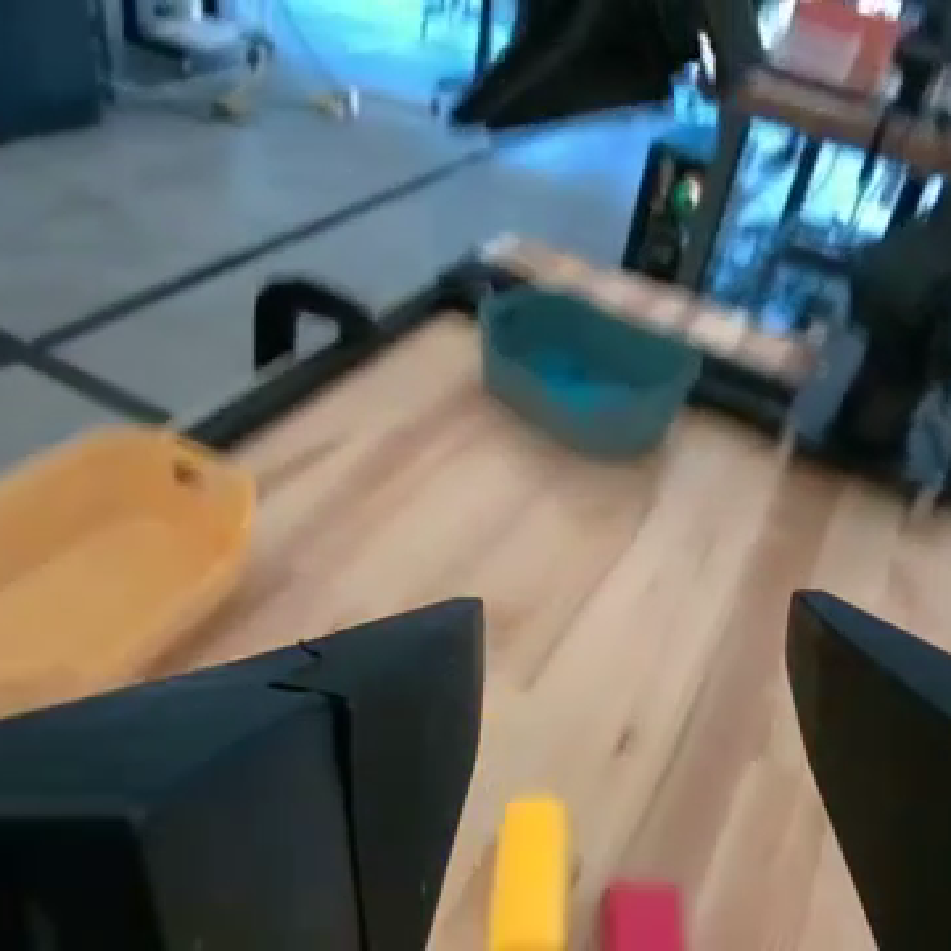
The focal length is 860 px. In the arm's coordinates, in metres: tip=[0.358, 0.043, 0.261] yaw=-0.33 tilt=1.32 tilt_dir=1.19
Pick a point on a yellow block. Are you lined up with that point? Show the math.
Yellow block: at (532, 873)
Spot straight below the gripper: below the picture
Offset right in the picture ≈ 0.028 m
Offset up in the picture ≈ 0.107 m
Picture right, in the arm's axes = (cos(yaw), sin(yaw)) = (cos(-0.33), sin(-0.33)) = (0.946, -0.324)
Picture up, in the arm's axes = (-sin(yaw), cos(yaw)) = (0.324, 0.946)
Move = offset right · picture right + offset up · picture up = 0.028 · (0.946, -0.324) + 0.107 · (0.324, 0.946) = (0.061, 0.092) m
New position = tip + move = (0.358, 0.043) + (0.061, 0.092) = (0.419, 0.135) m
Length of the move = √(0.061² + 0.092²) = 0.110 m
Lined up (within 0.02 m)? 0.110 ≥ 0.02, so no
